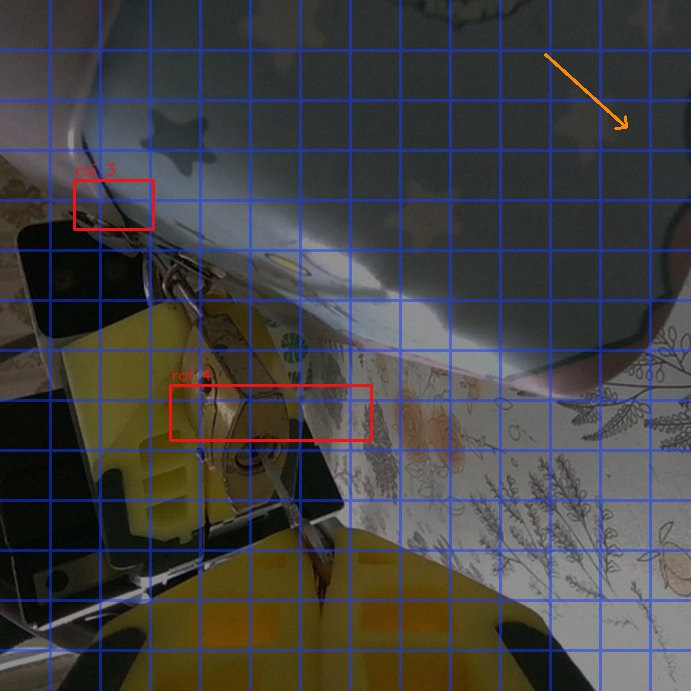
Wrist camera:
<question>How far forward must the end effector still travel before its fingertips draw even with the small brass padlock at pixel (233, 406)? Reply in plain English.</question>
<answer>Only counting the approach direction, the small brass padlock at pixel (233, 406) is forward of the fingertip plane by 1.4 centimetres.</answer>
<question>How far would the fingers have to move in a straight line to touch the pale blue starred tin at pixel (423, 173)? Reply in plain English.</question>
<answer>The distance separating the pale blue starred tin at pixel (423, 173) from the fingertips is 6.8 centimetres.</answer>
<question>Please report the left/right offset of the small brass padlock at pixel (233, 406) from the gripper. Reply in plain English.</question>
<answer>The lateral offset of the small brass padlock at pixel (233, 406) from the gripper fingertips is 1.5 centimetres to the left.</answer>
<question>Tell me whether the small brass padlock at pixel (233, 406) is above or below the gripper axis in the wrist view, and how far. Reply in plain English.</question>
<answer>For the arm to point straight at the small brass padlock at pixel (233, 406), its up/down shift in the gripper's own frame is 2.1 centimetres up.</answer>
